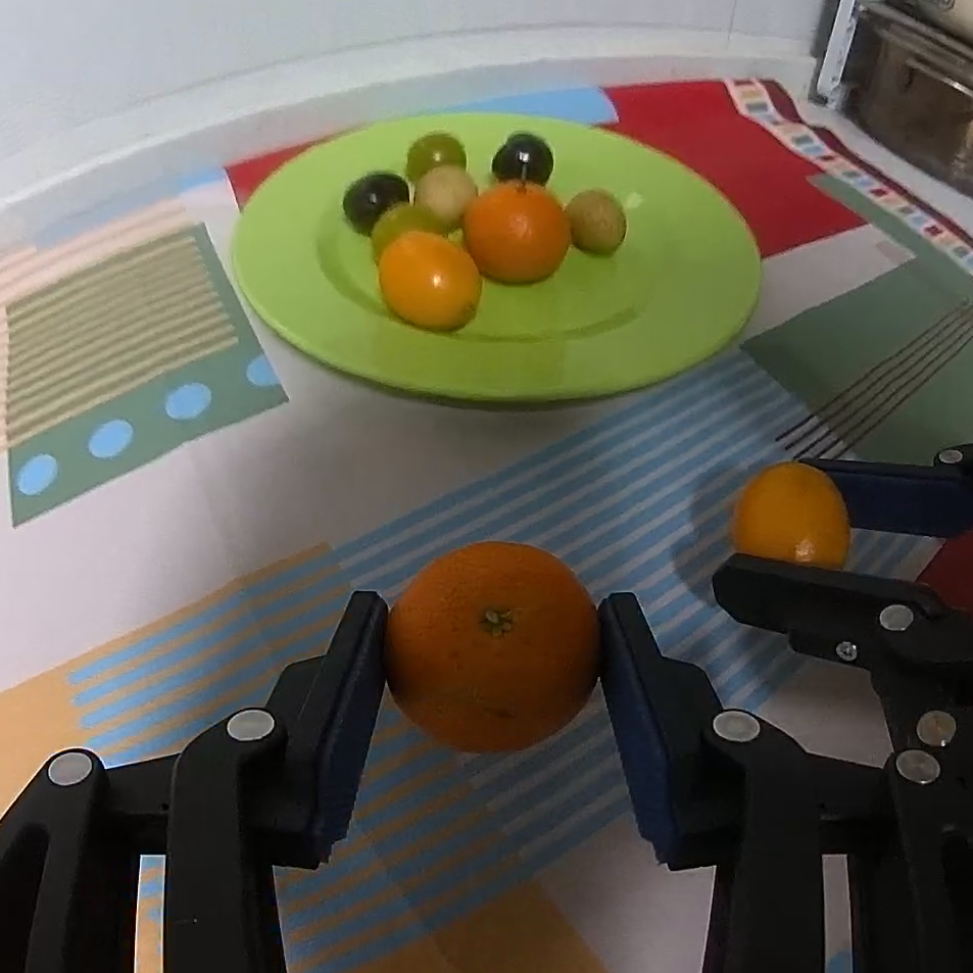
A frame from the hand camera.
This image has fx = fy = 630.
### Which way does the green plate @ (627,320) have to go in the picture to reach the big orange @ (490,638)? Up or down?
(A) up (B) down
(B)

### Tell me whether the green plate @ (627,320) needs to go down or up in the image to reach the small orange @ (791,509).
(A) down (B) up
(A)

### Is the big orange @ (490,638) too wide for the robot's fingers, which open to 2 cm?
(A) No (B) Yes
(B)

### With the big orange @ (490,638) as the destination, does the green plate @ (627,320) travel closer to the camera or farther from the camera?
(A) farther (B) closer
(B)

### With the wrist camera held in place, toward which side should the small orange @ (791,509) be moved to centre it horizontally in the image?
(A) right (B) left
(B)

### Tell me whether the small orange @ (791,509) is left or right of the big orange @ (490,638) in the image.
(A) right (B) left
(A)

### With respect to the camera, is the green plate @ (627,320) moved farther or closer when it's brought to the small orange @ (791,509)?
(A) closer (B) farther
(A)

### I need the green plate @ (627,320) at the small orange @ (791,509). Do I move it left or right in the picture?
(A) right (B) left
(A)

